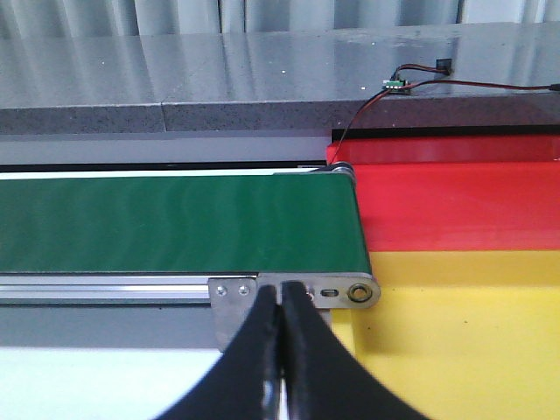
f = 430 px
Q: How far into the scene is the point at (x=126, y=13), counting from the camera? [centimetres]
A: 108.2 centimetres
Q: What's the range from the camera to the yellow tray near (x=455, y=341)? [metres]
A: 0.316 metres
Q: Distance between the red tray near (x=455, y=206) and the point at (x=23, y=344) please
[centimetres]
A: 43.3 centimetres
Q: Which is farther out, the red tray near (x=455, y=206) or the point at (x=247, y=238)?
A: the red tray near (x=455, y=206)
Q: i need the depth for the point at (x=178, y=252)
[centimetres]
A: 31.5 centimetres
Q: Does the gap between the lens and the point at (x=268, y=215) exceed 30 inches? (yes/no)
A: no
